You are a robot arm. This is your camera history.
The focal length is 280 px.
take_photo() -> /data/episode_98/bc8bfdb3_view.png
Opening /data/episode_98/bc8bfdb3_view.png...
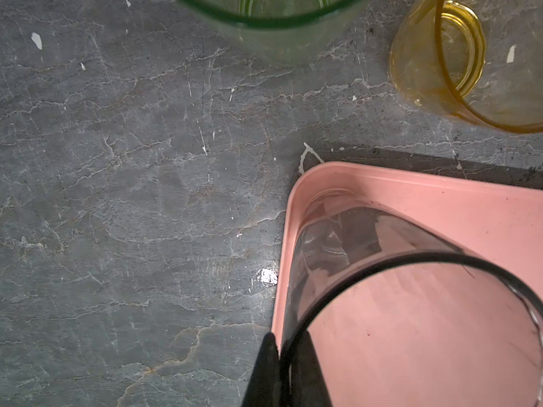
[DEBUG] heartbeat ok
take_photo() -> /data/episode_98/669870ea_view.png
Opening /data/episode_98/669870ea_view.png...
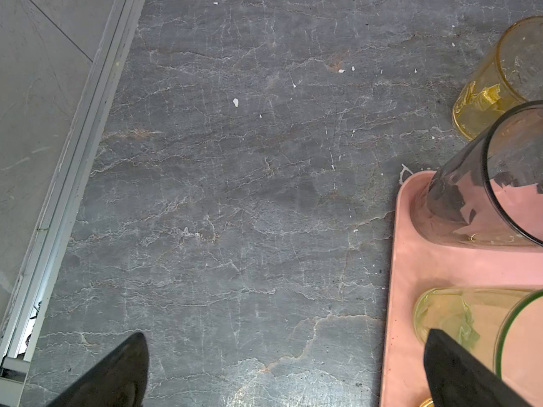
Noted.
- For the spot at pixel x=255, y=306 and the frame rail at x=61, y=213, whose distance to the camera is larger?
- the frame rail at x=61, y=213
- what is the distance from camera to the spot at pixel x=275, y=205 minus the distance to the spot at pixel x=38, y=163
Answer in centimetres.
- around -6.3 centimetres
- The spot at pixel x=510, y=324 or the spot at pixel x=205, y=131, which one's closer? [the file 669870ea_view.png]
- the spot at pixel x=510, y=324
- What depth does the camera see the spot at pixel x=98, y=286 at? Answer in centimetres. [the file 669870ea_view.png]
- around 30.6 centimetres
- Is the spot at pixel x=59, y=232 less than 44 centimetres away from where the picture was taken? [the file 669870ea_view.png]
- yes
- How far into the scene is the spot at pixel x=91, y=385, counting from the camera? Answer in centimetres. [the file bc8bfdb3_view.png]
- around 28.3 centimetres
